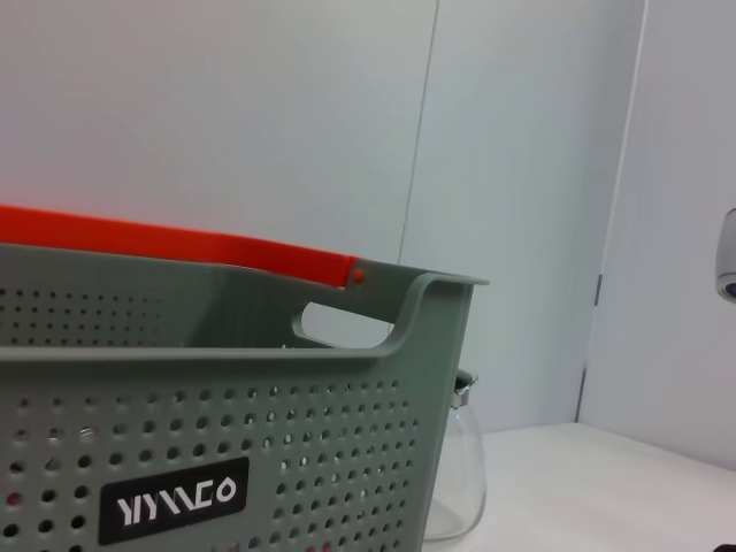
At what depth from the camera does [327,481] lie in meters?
0.307

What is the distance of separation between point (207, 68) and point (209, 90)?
1.6cm

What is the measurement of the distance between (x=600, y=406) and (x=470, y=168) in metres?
0.411

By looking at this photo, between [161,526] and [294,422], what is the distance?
6.4 cm

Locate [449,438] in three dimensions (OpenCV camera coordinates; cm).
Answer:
(6.4, 11.5, 50.8)

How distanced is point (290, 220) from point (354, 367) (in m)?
0.312

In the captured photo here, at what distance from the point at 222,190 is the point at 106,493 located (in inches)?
13.65

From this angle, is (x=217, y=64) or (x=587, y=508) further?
(x=587, y=508)

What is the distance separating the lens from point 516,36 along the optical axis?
763mm

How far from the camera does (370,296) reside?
1.507 feet

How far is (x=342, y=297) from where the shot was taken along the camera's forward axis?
47.9 cm

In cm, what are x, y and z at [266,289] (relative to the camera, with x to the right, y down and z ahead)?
(-7.1, 0.6, 52.6)

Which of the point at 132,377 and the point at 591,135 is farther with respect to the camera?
the point at 591,135

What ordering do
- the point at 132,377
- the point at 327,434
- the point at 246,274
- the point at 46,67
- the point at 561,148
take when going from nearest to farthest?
the point at 132,377, the point at 327,434, the point at 46,67, the point at 246,274, the point at 561,148

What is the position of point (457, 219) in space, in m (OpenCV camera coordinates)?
(0.102, -0.066, 0.744)

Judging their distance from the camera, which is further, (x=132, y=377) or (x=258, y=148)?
(x=258, y=148)

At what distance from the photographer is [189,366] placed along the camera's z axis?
0.816 ft

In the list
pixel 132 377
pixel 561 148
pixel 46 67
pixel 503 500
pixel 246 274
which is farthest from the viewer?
pixel 561 148

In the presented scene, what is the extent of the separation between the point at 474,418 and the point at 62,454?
14.10 inches

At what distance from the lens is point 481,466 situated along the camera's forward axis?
1.750ft

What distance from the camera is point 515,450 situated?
2.581 ft

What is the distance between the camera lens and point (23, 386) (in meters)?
0.213

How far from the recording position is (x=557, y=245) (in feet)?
2.881
